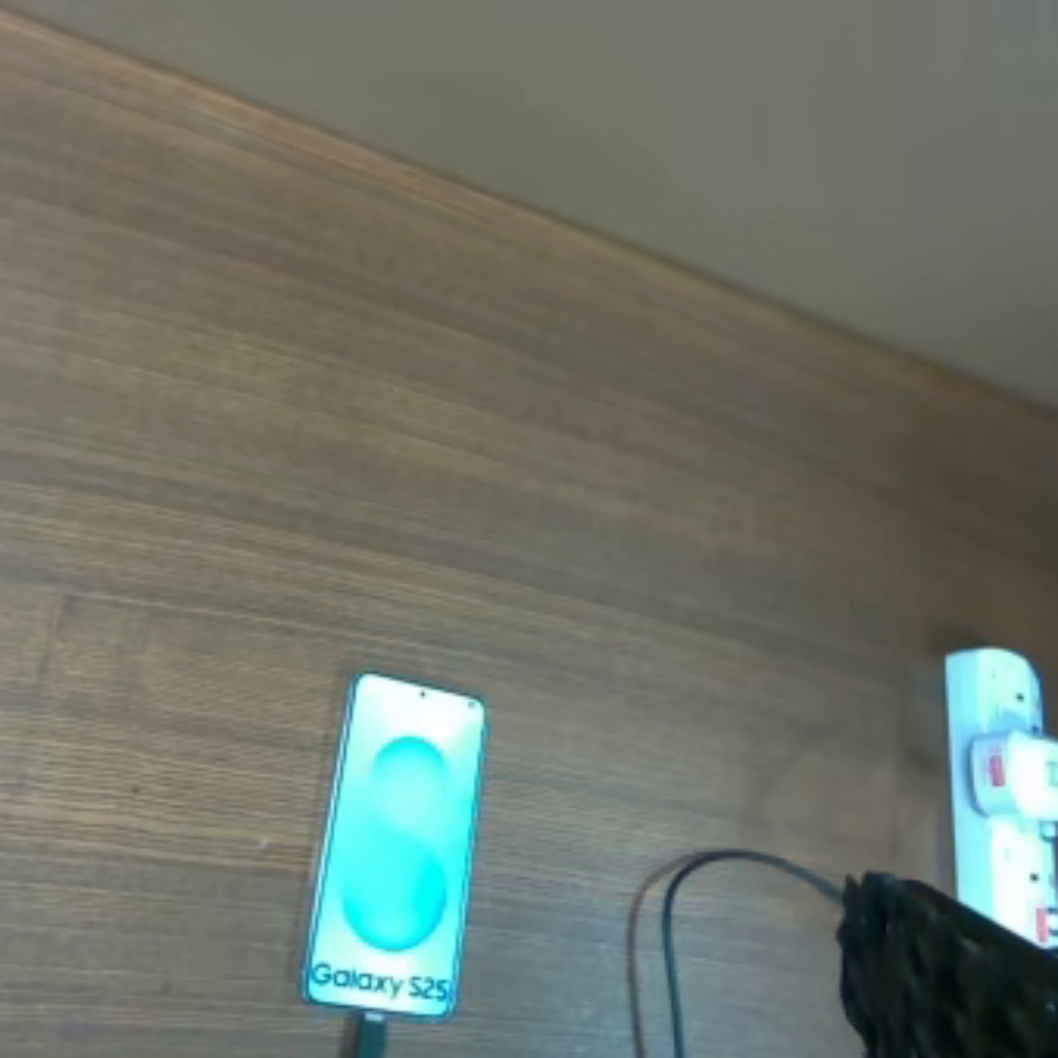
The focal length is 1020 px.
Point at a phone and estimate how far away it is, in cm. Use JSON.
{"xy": [388, 909], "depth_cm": 45.0}
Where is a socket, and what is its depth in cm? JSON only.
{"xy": [1006, 856], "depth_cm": 58.6}
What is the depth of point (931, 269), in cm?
62.3
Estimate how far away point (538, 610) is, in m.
0.531
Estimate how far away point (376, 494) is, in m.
0.510
